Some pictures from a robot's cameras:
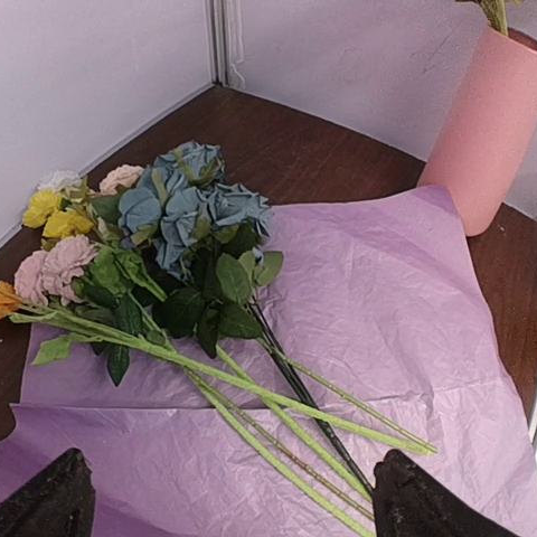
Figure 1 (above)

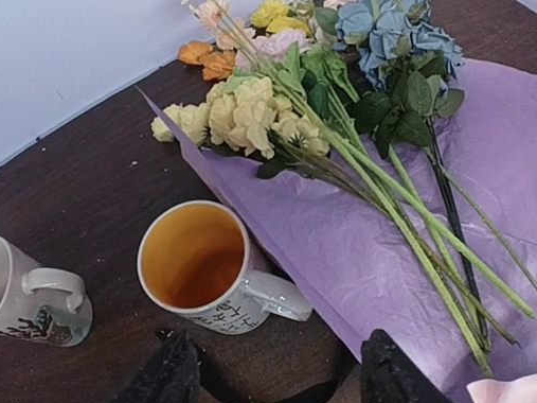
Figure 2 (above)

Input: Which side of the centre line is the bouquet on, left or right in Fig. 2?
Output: right
